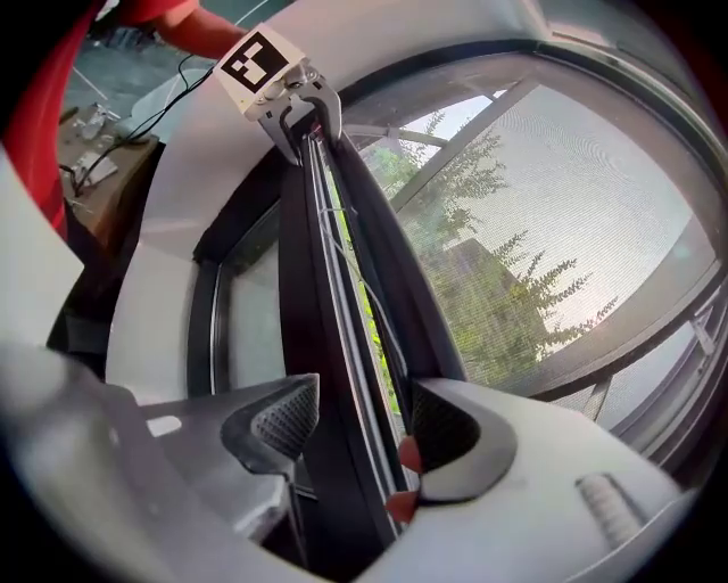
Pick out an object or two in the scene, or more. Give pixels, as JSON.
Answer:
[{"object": "bar", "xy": [330, 263]}]

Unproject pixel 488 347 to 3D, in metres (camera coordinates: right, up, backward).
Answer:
(0.301, -0.132, -0.346)

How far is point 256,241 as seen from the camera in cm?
56.6

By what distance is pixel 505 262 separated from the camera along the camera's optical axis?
33.1cm

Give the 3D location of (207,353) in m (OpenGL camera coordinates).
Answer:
(-0.524, -0.211, -0.459)

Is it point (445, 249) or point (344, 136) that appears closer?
point (344, 136)

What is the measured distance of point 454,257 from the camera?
0.431 meters

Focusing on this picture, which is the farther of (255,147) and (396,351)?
(255,147)

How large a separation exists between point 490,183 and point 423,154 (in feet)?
0.714

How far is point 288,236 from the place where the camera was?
164 mm

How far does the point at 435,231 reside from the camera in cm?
47.8

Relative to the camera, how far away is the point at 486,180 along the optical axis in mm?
354

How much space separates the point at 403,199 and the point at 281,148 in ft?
1.521

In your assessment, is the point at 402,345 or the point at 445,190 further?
the point at 445,190

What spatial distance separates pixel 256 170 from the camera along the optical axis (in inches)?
14.69

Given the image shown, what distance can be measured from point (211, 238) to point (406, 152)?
2.351ft

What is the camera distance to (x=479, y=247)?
38.0cm

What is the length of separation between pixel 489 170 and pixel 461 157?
10.7 cm
